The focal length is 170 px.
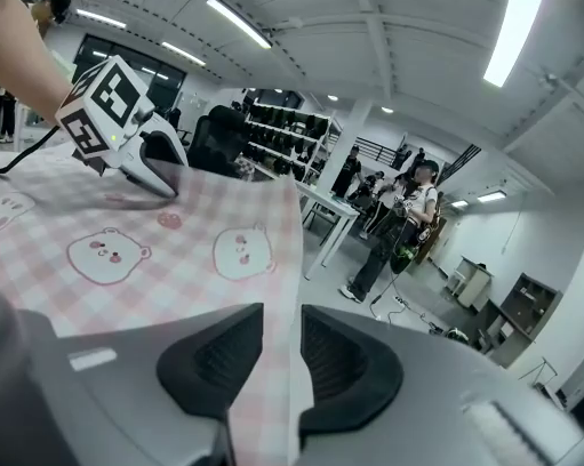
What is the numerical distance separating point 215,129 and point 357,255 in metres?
2.78

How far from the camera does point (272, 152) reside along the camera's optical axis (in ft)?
9.84

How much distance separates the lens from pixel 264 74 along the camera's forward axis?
3.43 meters

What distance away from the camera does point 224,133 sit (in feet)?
4.31

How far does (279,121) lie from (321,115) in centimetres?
91.9

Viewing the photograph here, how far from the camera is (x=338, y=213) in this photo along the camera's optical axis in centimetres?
144.2

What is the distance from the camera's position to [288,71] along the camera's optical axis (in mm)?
2651

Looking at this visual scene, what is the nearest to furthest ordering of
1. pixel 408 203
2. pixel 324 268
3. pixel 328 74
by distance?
pixel 408 203, pixel 324 268, pixel 328 74

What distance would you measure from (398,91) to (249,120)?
3.05 metres

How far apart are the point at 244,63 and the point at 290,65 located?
156.6 cm

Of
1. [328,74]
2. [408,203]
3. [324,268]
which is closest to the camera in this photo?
[408,203]

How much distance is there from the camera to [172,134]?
0.19 meters

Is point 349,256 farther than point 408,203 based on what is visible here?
Yes

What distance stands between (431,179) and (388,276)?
1726mm

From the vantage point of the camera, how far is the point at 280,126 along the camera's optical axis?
2936mm

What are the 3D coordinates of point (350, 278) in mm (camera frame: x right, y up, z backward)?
(721, -563, -2067)

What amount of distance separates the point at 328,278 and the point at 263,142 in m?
2.83

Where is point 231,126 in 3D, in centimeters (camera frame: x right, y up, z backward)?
(-53.7, 95.1, -131.6)

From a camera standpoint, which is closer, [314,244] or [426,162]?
[426,162]

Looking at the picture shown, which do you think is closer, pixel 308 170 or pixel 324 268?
pixel 324 268

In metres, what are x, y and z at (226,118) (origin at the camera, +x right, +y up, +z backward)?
(-0.571, 1.011, -1.270)

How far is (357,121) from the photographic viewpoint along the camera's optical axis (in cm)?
263.4

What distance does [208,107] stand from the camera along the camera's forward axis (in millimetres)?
4662
